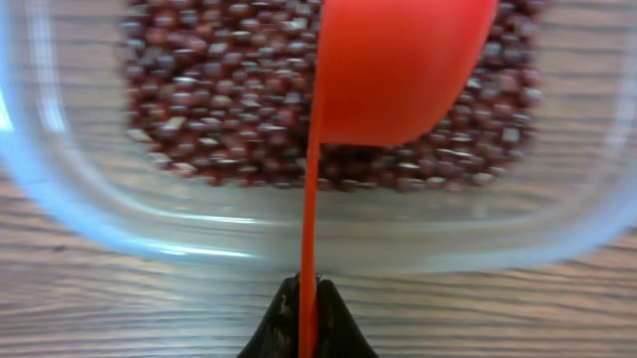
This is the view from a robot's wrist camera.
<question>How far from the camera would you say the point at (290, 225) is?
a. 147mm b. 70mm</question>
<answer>a</answer>
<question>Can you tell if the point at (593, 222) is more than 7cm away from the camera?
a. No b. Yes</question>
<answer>b</answer>
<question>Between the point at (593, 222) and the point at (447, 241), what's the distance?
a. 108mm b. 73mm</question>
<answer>b</answer>
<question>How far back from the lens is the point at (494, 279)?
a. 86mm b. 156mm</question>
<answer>b</answer>
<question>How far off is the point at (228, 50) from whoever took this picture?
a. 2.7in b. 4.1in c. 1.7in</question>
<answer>b</answer>
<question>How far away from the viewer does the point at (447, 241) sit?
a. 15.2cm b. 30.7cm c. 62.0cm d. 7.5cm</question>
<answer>a</answer>
